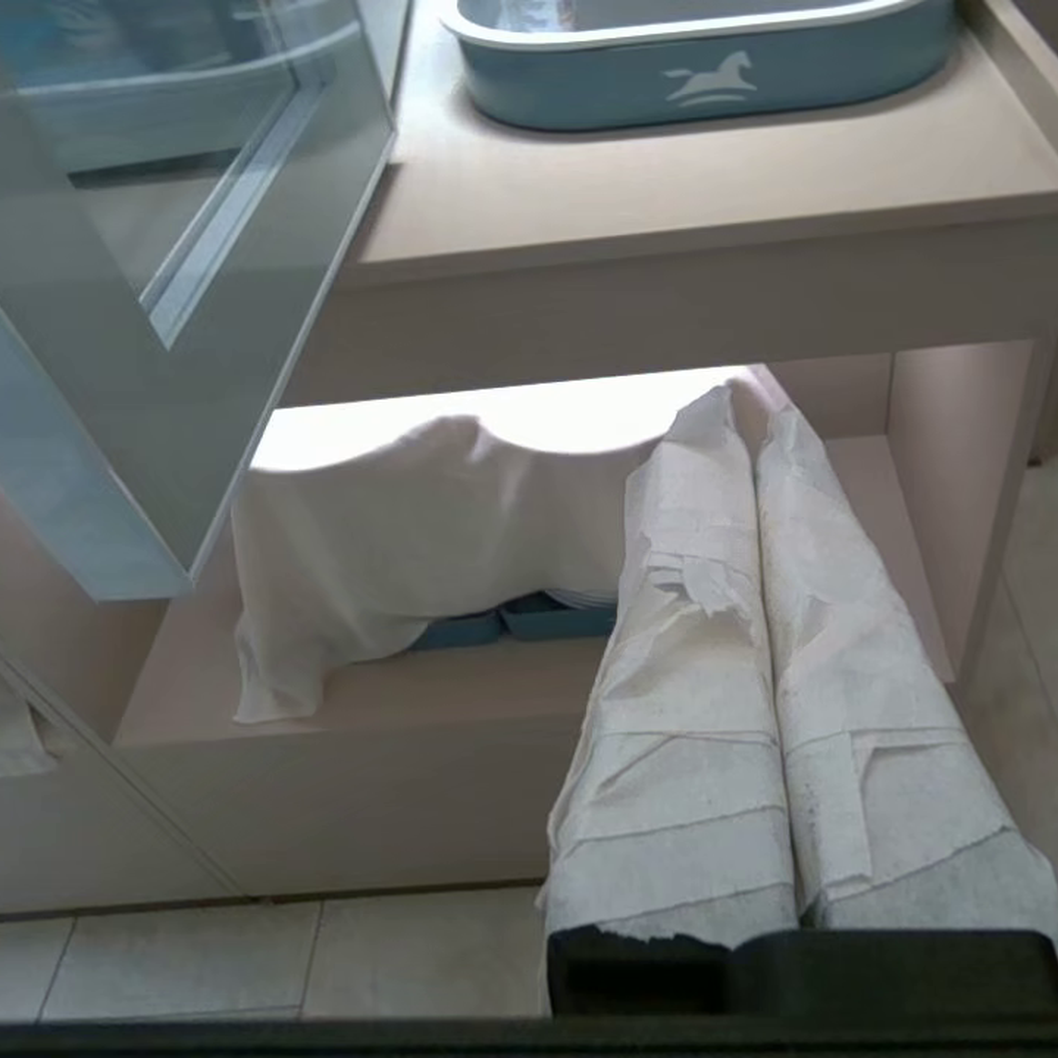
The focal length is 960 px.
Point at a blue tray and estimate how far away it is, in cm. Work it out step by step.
Location: (707, 58)
Edges: (463, 66), (942, 66)
Size in the image = 942 - 463 = 479 px
Real size ≈ 31.0 cm
Distance = focal length · real size / size in the image = 960 · 31.0 / 479 = 62.1 cm
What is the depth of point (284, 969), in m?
1.152
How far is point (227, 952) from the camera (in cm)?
117.1
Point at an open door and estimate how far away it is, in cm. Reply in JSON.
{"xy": [16, 294], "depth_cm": 26.5}
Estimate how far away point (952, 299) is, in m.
0.564
